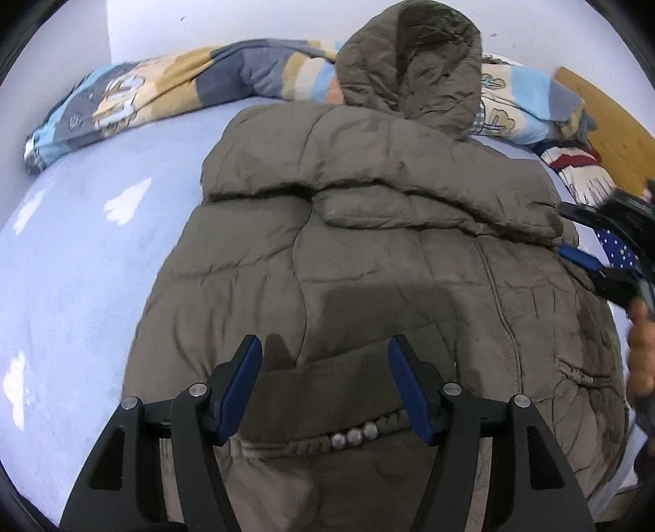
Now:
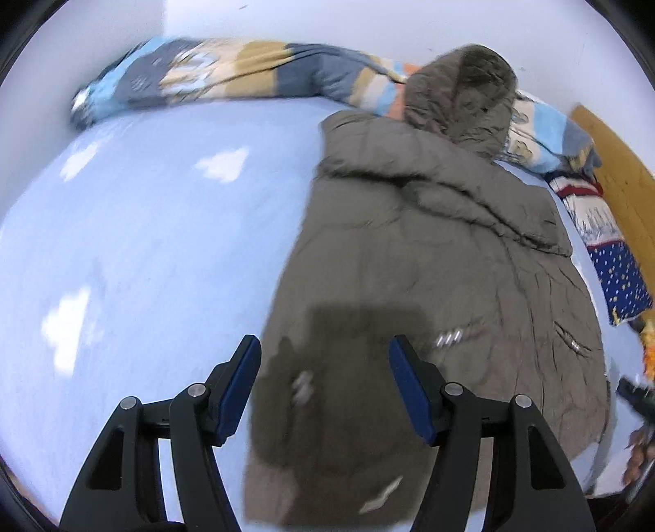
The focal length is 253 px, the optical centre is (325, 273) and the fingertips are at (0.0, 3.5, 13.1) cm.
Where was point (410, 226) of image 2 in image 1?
[302, 256]
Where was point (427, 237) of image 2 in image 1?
[329, 269]
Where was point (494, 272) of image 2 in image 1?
[455, 309]
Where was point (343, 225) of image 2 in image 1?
[198, 271]
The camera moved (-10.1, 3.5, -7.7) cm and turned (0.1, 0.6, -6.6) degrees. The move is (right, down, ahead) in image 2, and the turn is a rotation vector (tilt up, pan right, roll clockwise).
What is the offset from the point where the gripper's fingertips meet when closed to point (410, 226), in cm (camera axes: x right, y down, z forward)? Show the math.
Match in image 1: (302, 256)
Lens distortion: small
Corrected for the turn = (302, 256) rotated by (-0.1, -0.6, 6.6) degrees = (301, 254)
Shift in x = 301 - 410 = -109 px
Pixels from centre = 301 - 325 = -24 px
Depth = (focal length * move right - pixels from centre * move ahead) / shift = (253 * (-10.1) - (-24) * (-7.7)) / (-109) = (-2555.3 - 184.8) / (-109) = -2740.1 / (-109) = 25.1 cm
Right of the camera ~ 8.9 cm
Down from the camera ~ -4.9 cm
From the fingertips = (right, down, depth) - fingertips = (8.9, -4.9, 25.1) - (0.0, 3.5, 13.1) = (8.9, -8.4, 12.0) cm
Is that point where the fingertips would close? no
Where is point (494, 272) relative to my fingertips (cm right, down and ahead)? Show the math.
Match in image 1: (455, 309)
Lens distortion: too large to triangulate
Estimated depth ~ 23.0 cm
Right of the camera ~ 18.4 cm
Down from the camera ~ -0.2 cm
From the fingertips = (right, down, depth) - fingertips = (18.4, -0.2, 23.0) - (0.0, 3.5, 13.1) = (18.4, -3.7, 9.9) cm
Is that point where the fingertips would close? no
